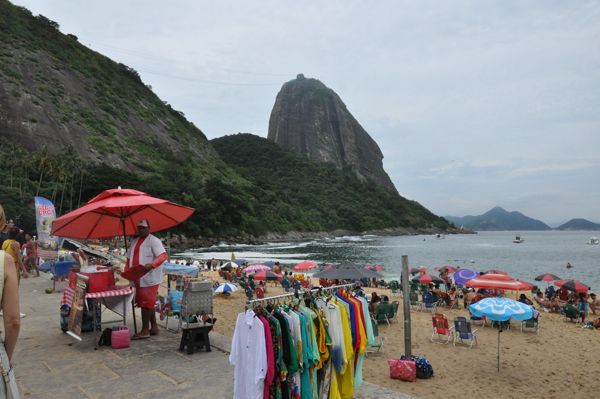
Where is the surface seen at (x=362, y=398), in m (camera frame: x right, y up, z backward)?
(0.60, -1.91, -3.77)

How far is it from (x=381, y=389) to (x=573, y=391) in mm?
4488

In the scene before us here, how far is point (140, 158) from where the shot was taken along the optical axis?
208ft

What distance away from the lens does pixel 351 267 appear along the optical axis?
36.6 feet

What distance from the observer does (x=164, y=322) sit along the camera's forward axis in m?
6.48

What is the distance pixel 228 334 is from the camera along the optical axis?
28.2 ft

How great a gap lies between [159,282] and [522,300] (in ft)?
43.0

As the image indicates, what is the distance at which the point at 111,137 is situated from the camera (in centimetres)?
6256

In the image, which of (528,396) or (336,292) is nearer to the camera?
(336,292)

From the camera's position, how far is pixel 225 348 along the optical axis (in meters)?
5.04

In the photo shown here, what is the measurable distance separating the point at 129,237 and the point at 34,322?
57.2 ft

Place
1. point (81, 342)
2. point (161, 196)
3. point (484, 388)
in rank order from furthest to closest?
point (161, 196)
point (484, 388)
point (81, 342)

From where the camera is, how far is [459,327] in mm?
8914

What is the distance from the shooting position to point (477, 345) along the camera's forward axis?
9.12m

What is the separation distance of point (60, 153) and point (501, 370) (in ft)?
184

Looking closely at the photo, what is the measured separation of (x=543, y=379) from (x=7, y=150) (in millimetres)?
54765

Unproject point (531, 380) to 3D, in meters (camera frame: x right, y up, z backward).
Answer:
(4.07, -3.17, -6.90)

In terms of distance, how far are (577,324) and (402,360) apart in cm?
907

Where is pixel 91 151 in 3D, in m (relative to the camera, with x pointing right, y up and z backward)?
(-29.33, 6.67, -55.25)

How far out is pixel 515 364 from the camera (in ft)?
25.5

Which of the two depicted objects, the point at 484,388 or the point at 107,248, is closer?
the point at 484,388

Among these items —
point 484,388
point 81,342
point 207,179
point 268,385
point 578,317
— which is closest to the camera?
point 268,385

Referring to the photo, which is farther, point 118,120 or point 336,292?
point 118,120
